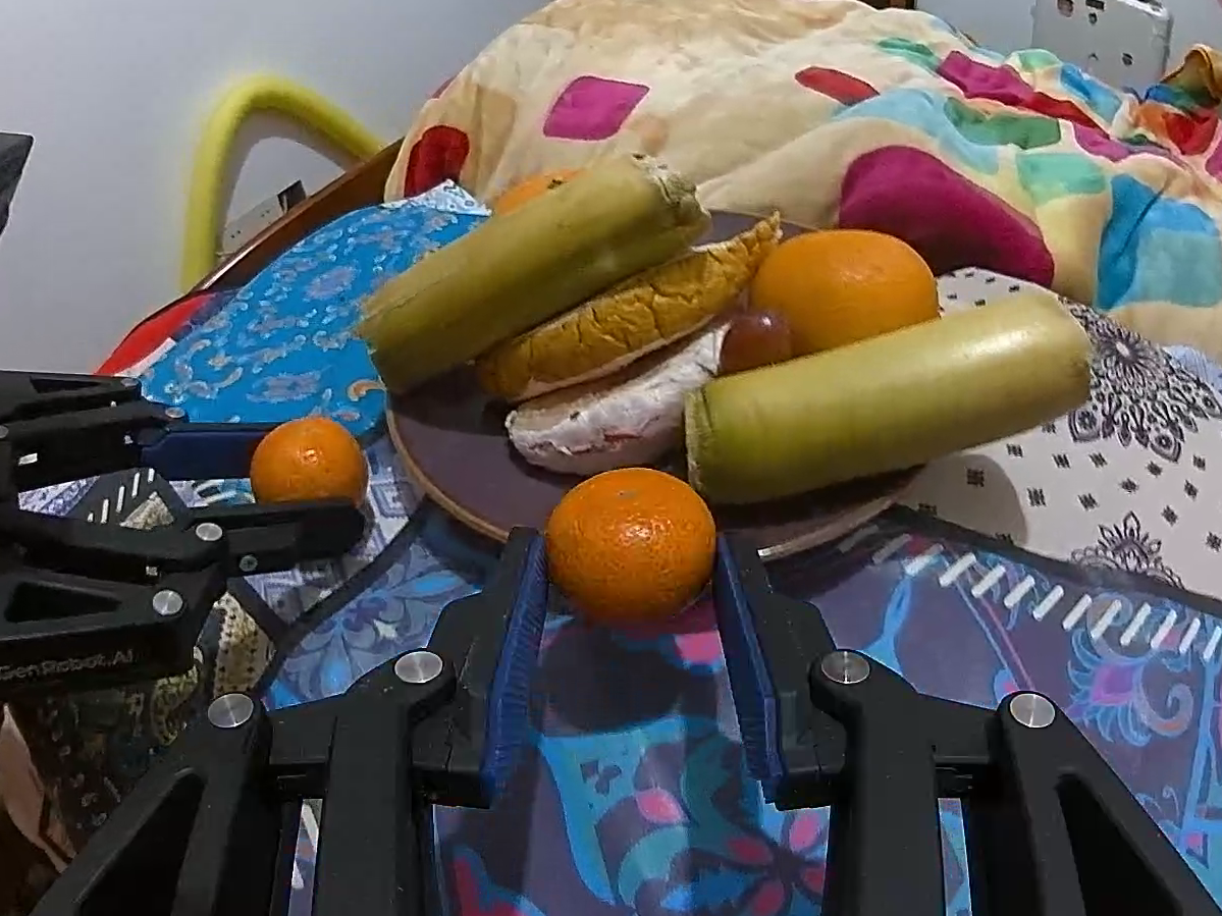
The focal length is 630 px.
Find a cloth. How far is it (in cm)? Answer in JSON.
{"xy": [1120, 210], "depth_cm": 35.0}
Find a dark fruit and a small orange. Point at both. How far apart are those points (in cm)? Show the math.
Dark fruit: at (757, 334), depth ≈ 16.9 cm
Small orange: at (628, 537), depth ≈ 11.0 cm
Gap across the image ≈ 5.5 cm
Depth gap = 16.9 - 11.0 = 5.9 cm
Distance = √(gap across the image² + depth gap²) = √(5.5² + 5.9²) = 8.1 cm
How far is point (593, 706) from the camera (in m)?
0.135
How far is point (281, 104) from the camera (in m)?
1.050
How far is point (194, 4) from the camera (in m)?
0.810
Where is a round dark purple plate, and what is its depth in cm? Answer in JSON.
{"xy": [446, 426], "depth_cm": 20.0}
